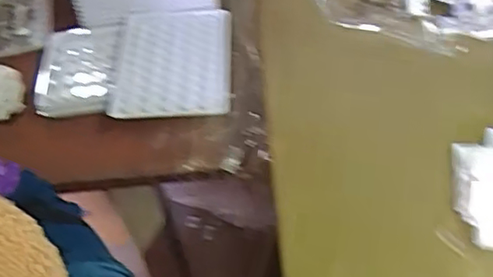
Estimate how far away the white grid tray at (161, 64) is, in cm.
53.8
